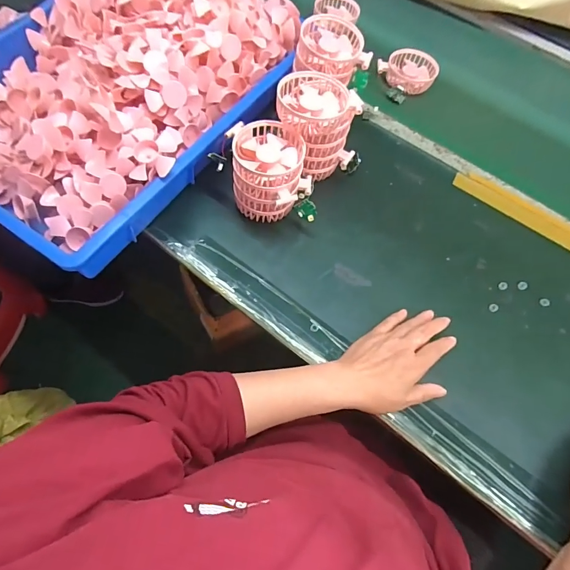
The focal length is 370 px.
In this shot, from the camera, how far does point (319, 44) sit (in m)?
0.54

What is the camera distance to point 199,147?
1.579 feet

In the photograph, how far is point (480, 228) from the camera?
1.873ft

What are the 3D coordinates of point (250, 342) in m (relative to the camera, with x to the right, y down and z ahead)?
(-0.119, 0.189, 1.186)

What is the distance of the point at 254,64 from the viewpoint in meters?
0.55

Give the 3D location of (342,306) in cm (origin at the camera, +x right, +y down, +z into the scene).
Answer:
(7.3, 2.9, 49.1)

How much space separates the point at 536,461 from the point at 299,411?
27.9cm

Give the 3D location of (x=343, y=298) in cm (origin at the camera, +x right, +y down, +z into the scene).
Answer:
(7.5, 1.9, 49.6)

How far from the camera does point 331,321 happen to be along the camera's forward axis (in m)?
0.48

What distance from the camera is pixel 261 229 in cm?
52.9

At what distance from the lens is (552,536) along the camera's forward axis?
15.78 inches

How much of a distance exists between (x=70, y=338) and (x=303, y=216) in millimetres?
937

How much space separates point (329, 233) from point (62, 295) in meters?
0.90

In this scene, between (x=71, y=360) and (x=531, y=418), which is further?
(x=71, y=360)

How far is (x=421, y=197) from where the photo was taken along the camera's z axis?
22.98 inches

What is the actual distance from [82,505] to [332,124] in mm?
449

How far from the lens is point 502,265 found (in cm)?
54.6

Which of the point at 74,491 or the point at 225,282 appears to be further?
the point at 225,282

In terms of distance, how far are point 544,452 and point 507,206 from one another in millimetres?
348

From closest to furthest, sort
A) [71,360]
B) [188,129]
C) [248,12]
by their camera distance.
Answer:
[188,129], [248,12], [71,360]

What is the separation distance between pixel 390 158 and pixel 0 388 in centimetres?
114.1

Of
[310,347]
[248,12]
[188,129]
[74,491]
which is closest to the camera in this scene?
[74,491]
